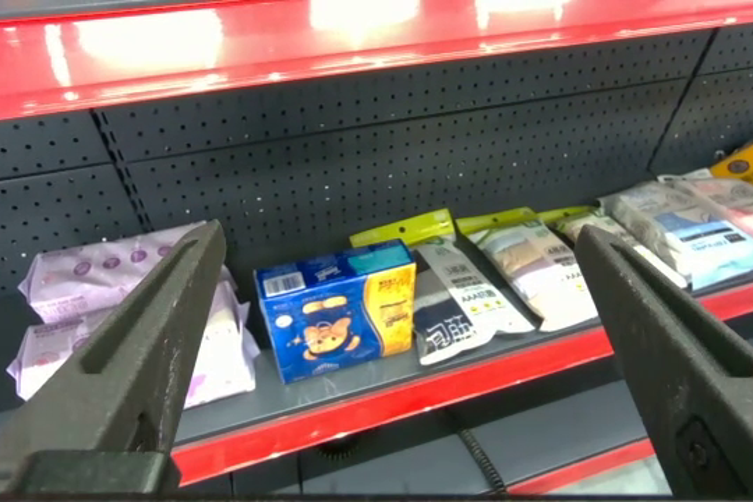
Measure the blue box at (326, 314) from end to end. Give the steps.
True span ~ 15.7 cm
Endpoints: (268, 327), (413, 295)
Span in pixels = sqrt((413 - 268)**2 + (327 - 295)**2) = 148 px
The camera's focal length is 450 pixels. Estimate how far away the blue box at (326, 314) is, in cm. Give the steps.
Distance from the camera = focal length * true span / span in pixels = 450 * 15.7 / 148 = 47.7 cm
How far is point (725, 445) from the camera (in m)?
0.07
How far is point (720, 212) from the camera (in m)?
0.68
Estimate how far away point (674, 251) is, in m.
0.64
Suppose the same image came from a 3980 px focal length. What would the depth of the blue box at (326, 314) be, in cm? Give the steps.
Distance from the camera = focal length * true span / span in pixels = 3980 * 15.7 / 148 = 422.2 cm
